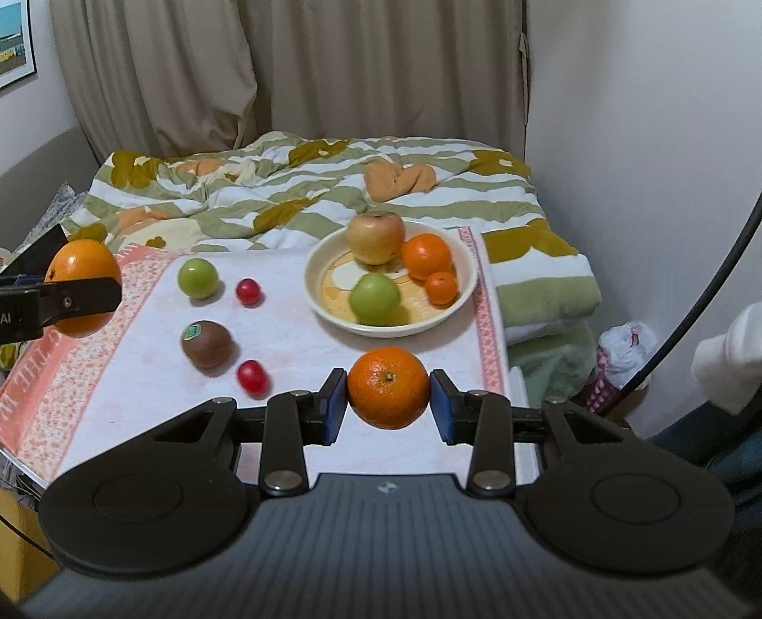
Find the true width of the green apple @ (374, 297).
4.9 cm
The cream oval bowl — depth?
45.4 cm
How far away does the green apple @ (374, 297) sit from the point where this was shot?
34.6 cm
Give me the range from the camera to the brown kiwi.
32.7 cm
